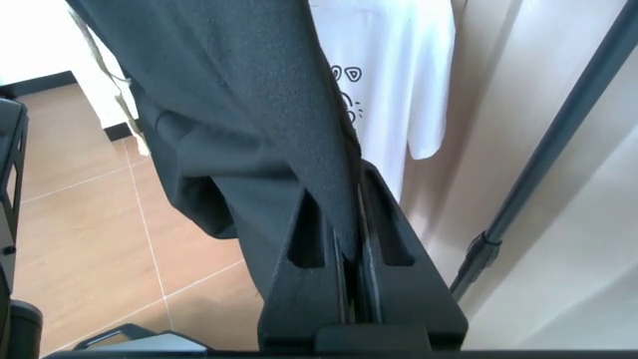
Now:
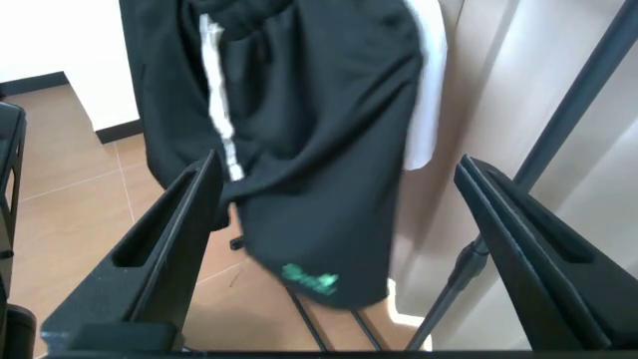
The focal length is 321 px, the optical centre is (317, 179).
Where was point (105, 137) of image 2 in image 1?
[113, 134]
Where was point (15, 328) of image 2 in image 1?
[18, 322]
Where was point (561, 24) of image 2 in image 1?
[576, 3]
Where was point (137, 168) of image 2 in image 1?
[143, 164]
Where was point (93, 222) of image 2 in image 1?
[102, 219]
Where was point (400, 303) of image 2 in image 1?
hidden
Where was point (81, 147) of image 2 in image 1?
[89, 144]
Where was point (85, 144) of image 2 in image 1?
[93, 141]
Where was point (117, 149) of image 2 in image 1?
[125, 146]
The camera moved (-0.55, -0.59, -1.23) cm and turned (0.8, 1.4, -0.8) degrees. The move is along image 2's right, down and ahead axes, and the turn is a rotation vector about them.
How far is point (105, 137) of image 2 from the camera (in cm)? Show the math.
In image 1: (113, 134)
Lens distortion: small
Without the rotation = (113, 134) rotated by (-0.8, -1.4, 0.8) degrees = (103, 135)
Disparity in x = 103 − 105 = -2 px, too small to triangulate
Depth by eye ≈ 172.3 cm
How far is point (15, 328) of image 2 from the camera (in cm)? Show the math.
In image 1: (18, 322)
Lens distortion: too large to triangulate
Depth by eye ≈ 38.1 cm
